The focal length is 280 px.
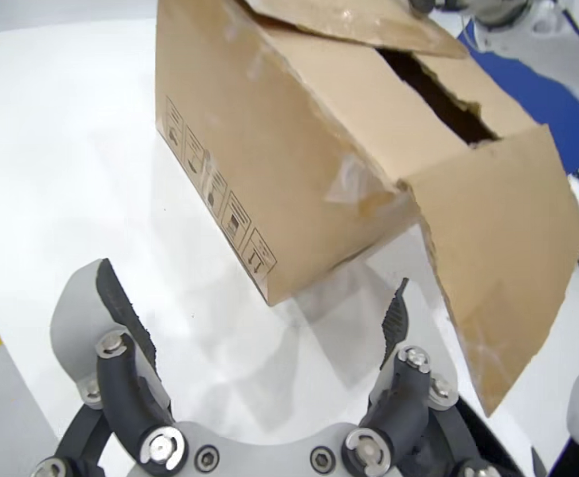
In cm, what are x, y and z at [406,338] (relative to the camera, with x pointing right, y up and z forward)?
(3.9, -3.3, 9.1)

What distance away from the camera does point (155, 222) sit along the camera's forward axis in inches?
9.37

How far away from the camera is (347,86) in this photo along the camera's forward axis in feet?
0.514

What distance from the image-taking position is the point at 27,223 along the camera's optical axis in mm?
191

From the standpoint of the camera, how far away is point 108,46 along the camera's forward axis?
33.9cm

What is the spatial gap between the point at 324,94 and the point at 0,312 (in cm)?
24.1

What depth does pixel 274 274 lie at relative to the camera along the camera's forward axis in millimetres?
215

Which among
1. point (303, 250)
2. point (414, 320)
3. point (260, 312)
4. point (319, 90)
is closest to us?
point (414, 320)

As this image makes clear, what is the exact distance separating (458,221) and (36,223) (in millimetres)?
288

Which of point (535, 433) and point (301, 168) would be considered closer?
point (301, 168)

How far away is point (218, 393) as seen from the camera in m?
0.184

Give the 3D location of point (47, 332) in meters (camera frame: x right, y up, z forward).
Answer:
(-0.163, -0.062, 0.160)

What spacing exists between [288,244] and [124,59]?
34.4 cm

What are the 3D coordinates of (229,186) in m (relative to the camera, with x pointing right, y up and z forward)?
(-0.048, 0.042, 0.221)

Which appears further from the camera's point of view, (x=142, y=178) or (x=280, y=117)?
(x=142, y=178)

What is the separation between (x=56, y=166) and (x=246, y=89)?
7.51 inches

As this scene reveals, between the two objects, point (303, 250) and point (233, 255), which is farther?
point (233, 255)

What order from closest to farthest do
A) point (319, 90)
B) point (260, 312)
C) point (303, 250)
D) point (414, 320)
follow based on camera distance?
1. point (414, 320)
2. point (319, 90)
3. point (303, 250)
4. point (260, 312)

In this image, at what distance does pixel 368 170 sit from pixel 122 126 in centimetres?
27.3

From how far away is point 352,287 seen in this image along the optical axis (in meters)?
0.290

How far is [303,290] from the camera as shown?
0.263 metres

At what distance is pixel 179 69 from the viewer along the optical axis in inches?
8.58

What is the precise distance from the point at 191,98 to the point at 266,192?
0.105 m
